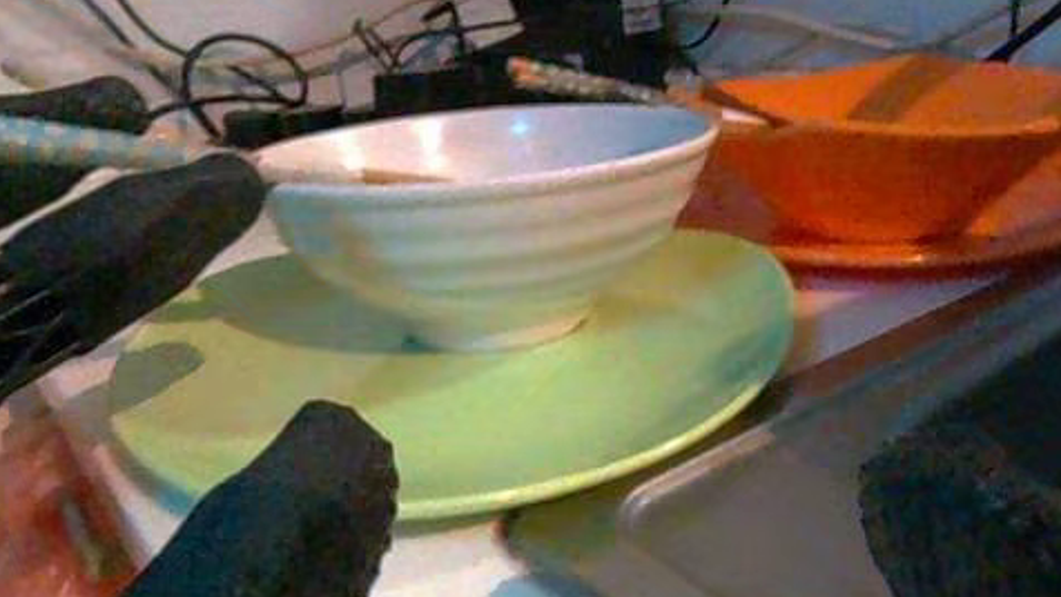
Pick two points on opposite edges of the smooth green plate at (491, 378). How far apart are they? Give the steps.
True size ≈ 19.4 cm
Edge pixels: (113, 402), (780, 361)
Size in the image = √((780 - 113)² + (402 - 361)²) = 668 px
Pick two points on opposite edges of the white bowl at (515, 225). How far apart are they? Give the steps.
True size ≈ 11.4 cm
Edge pixels: (294, 249), (681, 208)
Size in the image = √((681 - 294)² + (249 - 208)²) = 389 px
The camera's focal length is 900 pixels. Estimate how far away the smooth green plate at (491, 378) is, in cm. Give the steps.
Depth = focal length × true size / size in the image = 900 × 19.4 / 668 = 26.1 cm
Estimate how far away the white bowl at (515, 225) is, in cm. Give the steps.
Depth = focal length × true size / size in the image = 900 × 11.4 / 389 = 26.4 cm
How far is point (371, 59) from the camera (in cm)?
77.3
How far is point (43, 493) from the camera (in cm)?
41.6
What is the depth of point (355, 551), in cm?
8.6
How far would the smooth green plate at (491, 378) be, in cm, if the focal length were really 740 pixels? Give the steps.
Depth = focal length × true size / size in the image = 740 × 19.4 / 668 = 21.5 cm
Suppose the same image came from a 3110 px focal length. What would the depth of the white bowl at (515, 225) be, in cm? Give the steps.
Depth = focal length × true size / size in the image = 3110 × 11.4 / 389 = 91.1 cm
